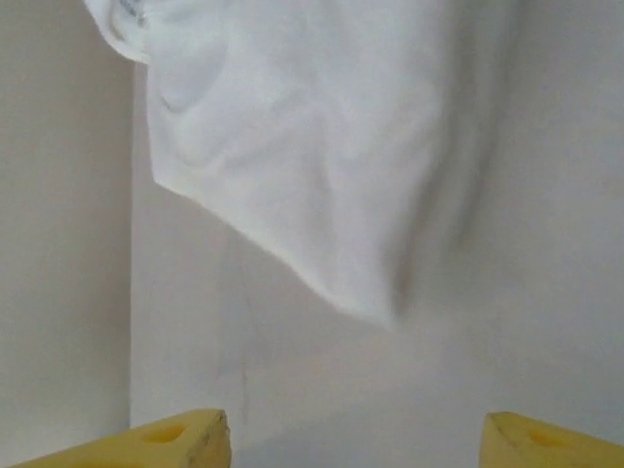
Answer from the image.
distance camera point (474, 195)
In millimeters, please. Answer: About 163 mm.
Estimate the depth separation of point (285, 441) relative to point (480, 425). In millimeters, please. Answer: About 101 mm.
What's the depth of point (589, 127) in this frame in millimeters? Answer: About 132 mm.
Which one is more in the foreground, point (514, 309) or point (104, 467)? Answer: Point (104, 467).
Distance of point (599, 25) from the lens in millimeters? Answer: About 128 mm.
